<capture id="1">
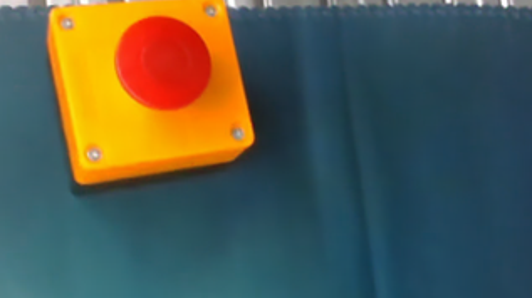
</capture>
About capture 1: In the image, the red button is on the left.
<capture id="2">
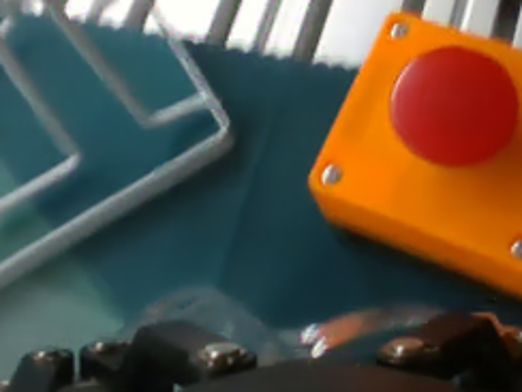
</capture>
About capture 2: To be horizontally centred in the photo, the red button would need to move left.
